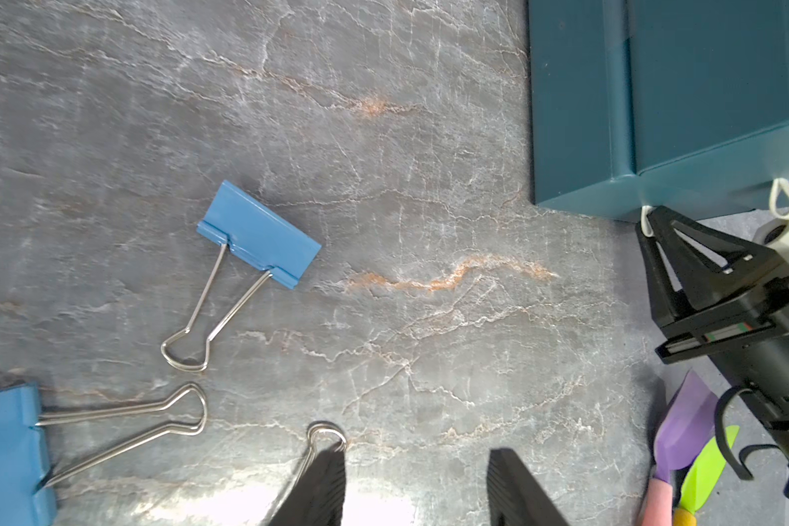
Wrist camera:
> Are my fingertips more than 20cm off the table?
No
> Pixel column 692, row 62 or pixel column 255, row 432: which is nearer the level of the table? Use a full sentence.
Of pixel column 692, row 62 and pixel column 255, row 432, pixel column 255, row 432 is lower.
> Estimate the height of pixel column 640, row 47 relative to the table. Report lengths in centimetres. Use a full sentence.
Relative to the table, the height of pixel column 640, row 47 is 8.7cm.
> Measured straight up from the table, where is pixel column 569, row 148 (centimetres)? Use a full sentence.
Relative to the table, the height of pixel column 569, row 148 is 3.8cm.
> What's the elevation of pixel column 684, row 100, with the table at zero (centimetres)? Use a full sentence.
Relative to the table, the height of pixel column 684, row 100 is 10.6cm.
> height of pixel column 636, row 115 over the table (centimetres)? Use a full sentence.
Pixel column 636, row 115 is 8.2cm above the table.
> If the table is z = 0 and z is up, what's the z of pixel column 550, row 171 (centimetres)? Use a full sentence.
Relative to the table, the height of pixel column 550, row 171 is 2.1cm.
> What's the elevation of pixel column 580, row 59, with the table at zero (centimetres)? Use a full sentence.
Measured up from the table, pixel column 580, row 59 is at 5.1cm.
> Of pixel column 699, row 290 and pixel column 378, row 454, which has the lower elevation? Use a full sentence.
The one that's lower is pixel column 378, row 454.
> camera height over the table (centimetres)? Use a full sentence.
The camera is 18.8cm above the table.
